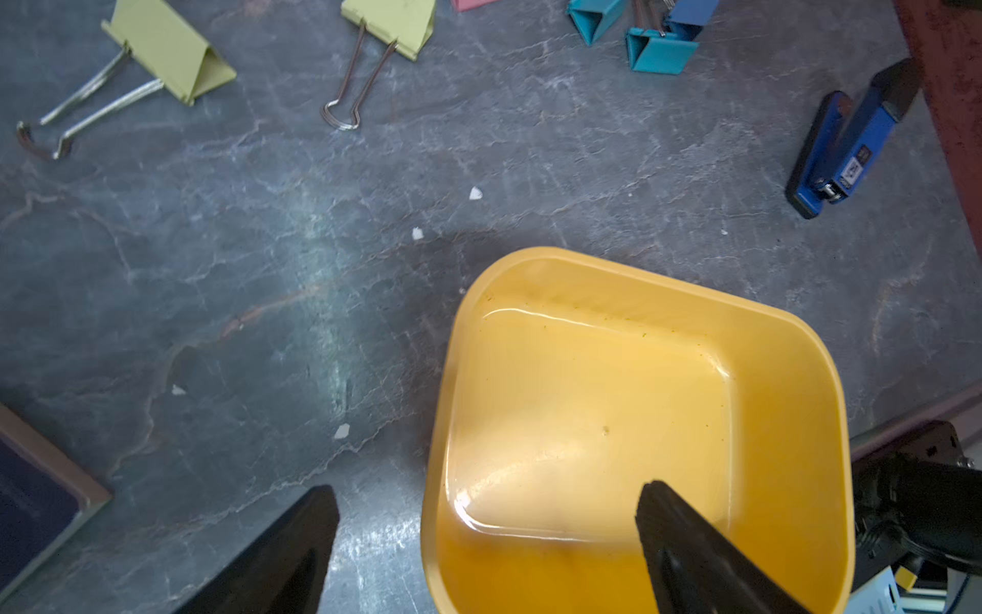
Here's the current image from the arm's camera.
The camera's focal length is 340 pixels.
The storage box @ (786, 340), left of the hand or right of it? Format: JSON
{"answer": "right"}
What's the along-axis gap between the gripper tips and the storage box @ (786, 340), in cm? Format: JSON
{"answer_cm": 12.2}
